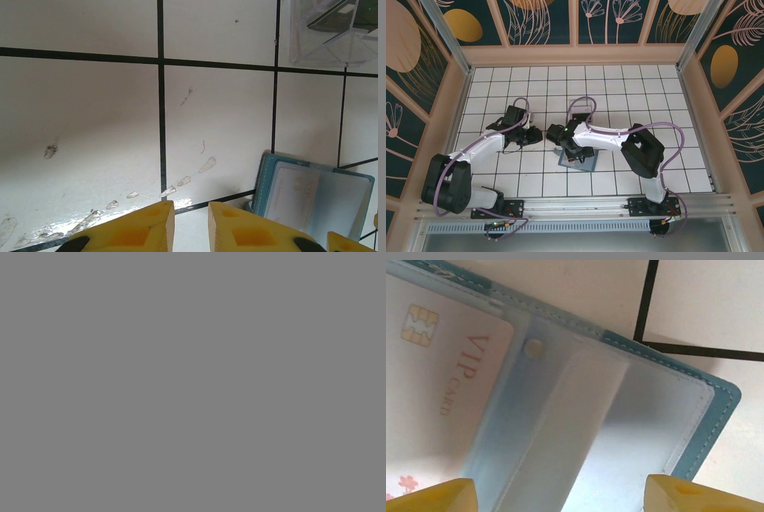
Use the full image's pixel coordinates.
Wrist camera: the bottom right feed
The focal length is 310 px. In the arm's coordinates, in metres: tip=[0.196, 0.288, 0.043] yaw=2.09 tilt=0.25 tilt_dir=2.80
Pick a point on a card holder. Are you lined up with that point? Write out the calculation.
Card holder: pixel (649, 415)
Where the gripper would land: (546, 452)
Gap right in the picture ≈ 0.041 m
Gap up in the picture ≈ 0.009 m
Picture right, in the arm's axes = (cos(yaw), sin(yaw)) = (cos(2.09), sin(2.09)) = (-0.496, 0.868)
Picture up, in the arm's axes = (-sin(yaw), cos(yaw)) = (-0.868, -0.496)
Move = gap right * picture right + gap up * picture up = 0.041 * (-0.496, 0.868) + 0.009 * (-0.868, -0.496) = (-0.028, 0.031) m
Goal = tip + move = (0.196, 0.288) + (-0.028, 0.031) = (0.168, 0.319) m
Distance to move = sqrt((-0.028)^2 + 0.031^2) = 0.042 m
Lined up (within 0.02 m)? 0.042 >= 0.02, so no
